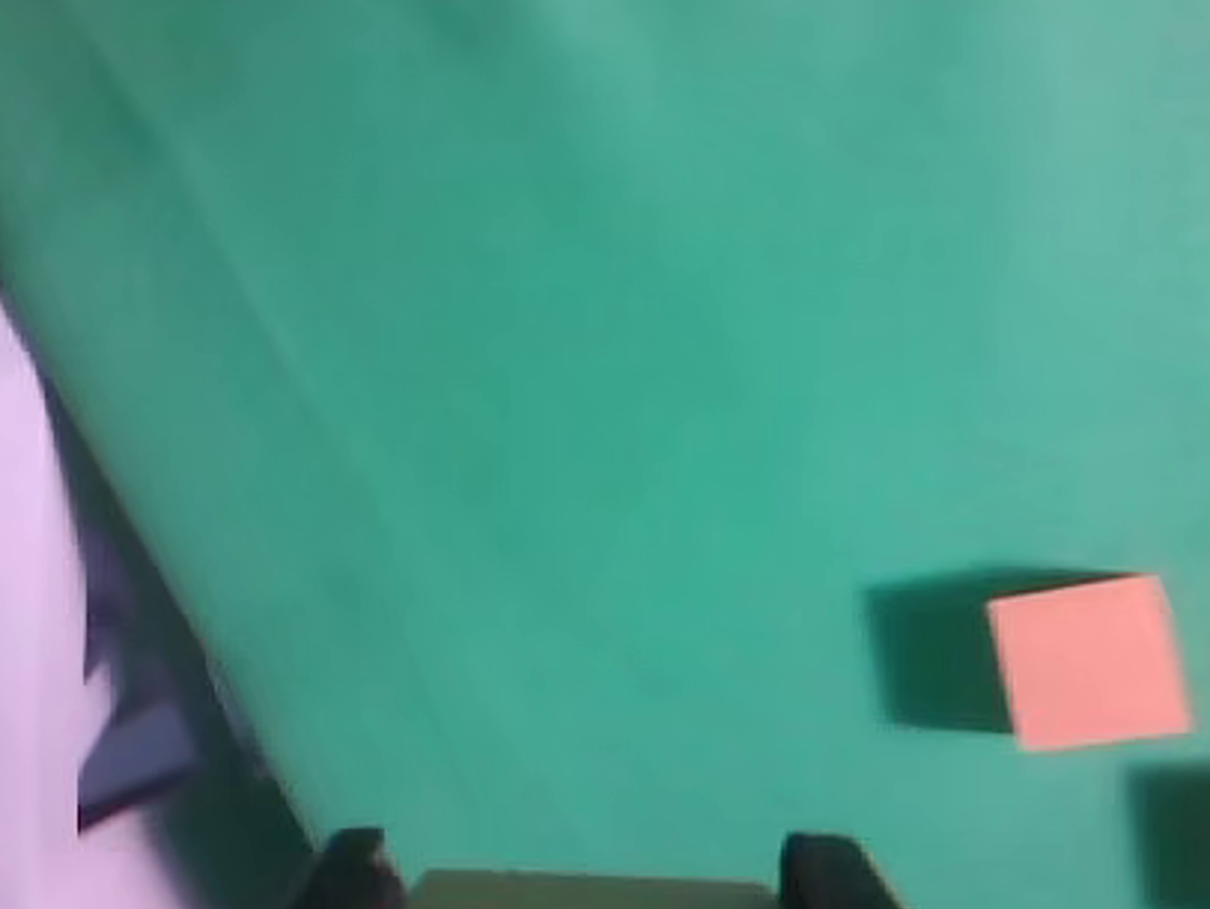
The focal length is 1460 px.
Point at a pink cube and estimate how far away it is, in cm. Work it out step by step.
Position in the image: (1086, 654)
Edges: (1006, 679), (1176, 651)
Size in pixels = √((1176 − 1006)² + (679 − 651)²) = 172 px
True size ≈ 3.2 cm
Distance = focal length × true size ÷ size in pixels = 1460 × 3.2 ÷ 172 = 27.2 cm
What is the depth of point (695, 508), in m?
0.34
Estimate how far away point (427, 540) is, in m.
0.37
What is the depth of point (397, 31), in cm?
37.7
